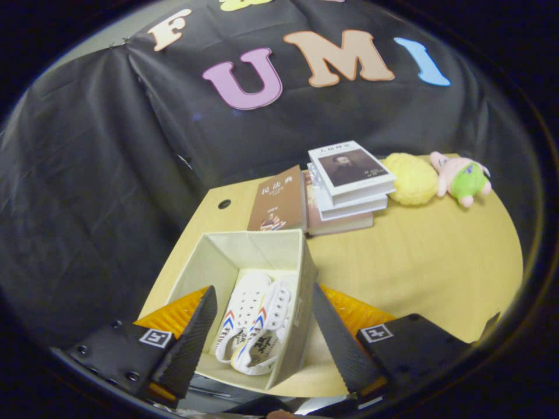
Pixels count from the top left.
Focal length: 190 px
Operator: What's the camera's distance to the spot at pixel [385, 271]?
Robot: 33.2 cm
Operator: I'm trying to figure out if the spot at pixel [234, 98] or the spot at pixel [374, 167] is closer to the camera. Which?
Robot: the spot at pixel [374, 167]
Operator: distance the spot at pixel [248, 251] and the spot at pixel [374, 167]
Robot: 38.8 cm
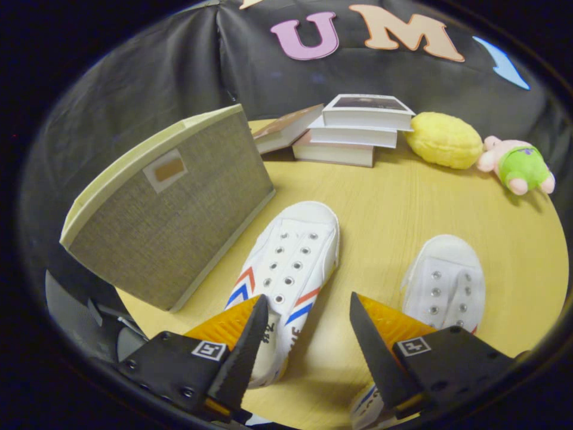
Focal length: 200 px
Operator: What's the camera's distance to the spot at pixel [322, 183]?
Robot: 31.7 cm
Operator: I'm trying to figure out if the spot at pixel [263, 99] or the spot at pixel [348, 242] is closer to the camera. Which?
Robot: the spot at pixel [348, 242]
Operator: distance the spot at pixel [322, 183] and the spot at pixel [423, 175]
Robot: 18.0 cm
